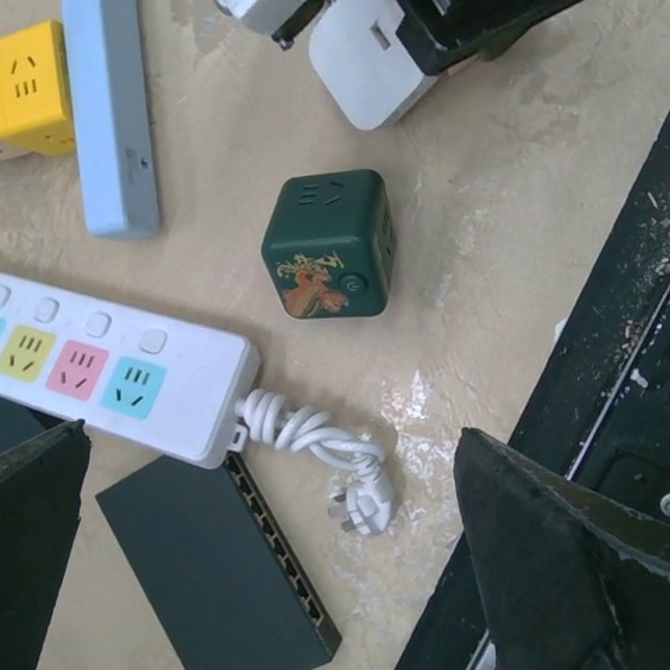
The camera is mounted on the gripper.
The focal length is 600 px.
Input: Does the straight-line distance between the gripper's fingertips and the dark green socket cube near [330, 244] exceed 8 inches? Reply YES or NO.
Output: NO
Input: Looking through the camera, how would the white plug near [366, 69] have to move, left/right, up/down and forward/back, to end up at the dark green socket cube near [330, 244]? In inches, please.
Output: left: 0.8, down: 3.7 and back: 0.9
